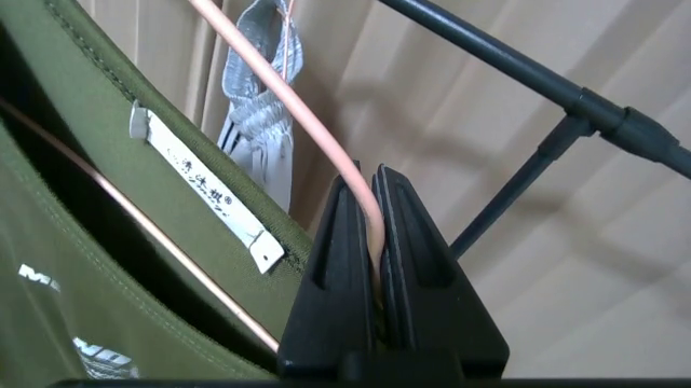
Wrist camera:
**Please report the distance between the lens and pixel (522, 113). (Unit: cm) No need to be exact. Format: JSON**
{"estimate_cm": 55}

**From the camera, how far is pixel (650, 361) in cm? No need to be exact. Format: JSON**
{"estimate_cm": 69}

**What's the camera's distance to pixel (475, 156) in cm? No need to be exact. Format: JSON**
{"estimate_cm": 62}

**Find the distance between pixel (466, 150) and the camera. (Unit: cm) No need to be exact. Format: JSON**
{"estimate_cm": 62}

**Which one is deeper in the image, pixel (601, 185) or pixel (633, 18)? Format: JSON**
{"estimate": "pixel (601, 185)"}

